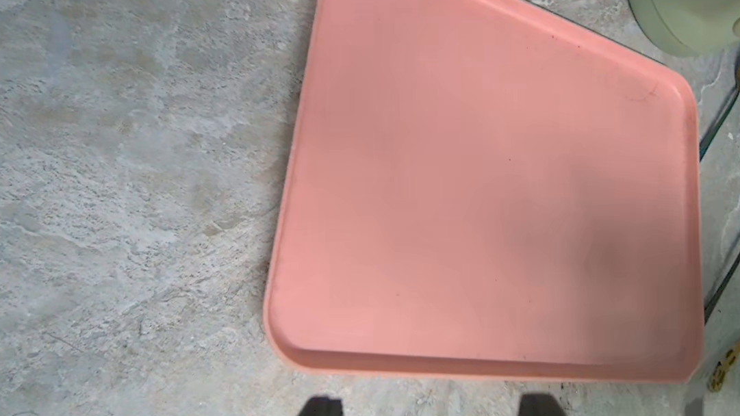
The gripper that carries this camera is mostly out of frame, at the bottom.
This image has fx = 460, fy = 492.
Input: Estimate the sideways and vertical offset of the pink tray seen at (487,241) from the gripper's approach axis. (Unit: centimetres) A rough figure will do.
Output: Move 4 cm to the right and 11 cm down.
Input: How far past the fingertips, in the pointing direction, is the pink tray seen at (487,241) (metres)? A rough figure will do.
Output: Something like 0.20 m.
